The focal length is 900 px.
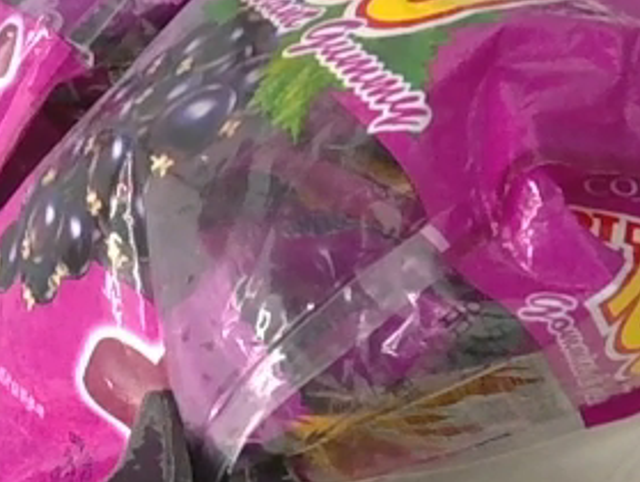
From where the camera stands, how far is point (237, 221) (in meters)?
0.122

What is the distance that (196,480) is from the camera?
10.7 centimetres

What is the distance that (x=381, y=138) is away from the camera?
11.4 centimetres

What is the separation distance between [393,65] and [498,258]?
2.9cm

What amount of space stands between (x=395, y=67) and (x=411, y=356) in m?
0.037

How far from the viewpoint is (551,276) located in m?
0.109

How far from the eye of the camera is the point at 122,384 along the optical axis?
0.488 feet

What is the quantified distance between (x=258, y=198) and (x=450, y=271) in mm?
28

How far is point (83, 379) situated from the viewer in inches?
6.15

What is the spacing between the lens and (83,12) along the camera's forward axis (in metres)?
0.210

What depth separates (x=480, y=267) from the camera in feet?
0.358

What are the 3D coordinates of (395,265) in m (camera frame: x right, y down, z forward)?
(0.009, 0.003, 0.111)

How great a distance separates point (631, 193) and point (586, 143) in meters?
0.010

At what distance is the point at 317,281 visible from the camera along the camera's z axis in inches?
4.46

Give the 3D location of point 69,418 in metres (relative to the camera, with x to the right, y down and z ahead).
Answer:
(-0.046, 0.033, 0.160)

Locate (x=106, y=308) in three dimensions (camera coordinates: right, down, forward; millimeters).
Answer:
(-36, 11, 149)
